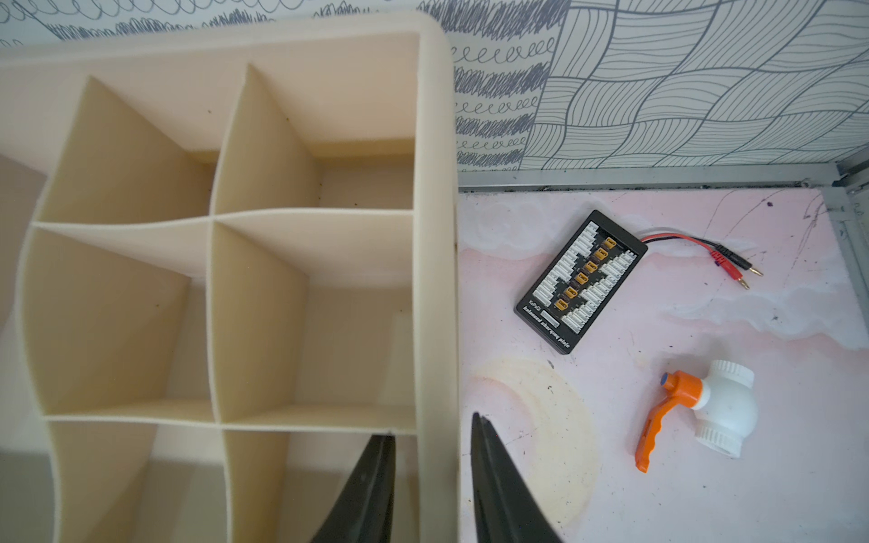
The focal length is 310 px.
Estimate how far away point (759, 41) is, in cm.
23.6
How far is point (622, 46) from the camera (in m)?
0.244
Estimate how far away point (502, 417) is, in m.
0.314
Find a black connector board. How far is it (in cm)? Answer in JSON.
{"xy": [568, 295], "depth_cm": 32.4}
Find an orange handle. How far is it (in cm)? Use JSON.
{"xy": [683, 385], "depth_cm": 28.4}
